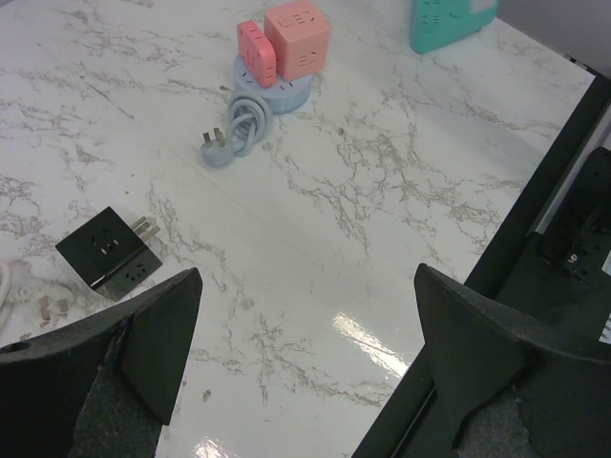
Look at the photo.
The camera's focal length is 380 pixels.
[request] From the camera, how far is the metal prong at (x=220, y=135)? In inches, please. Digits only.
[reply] 16.6
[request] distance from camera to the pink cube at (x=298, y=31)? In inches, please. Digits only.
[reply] 16.5
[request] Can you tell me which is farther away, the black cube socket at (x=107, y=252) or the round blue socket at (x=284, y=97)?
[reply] round blue socket
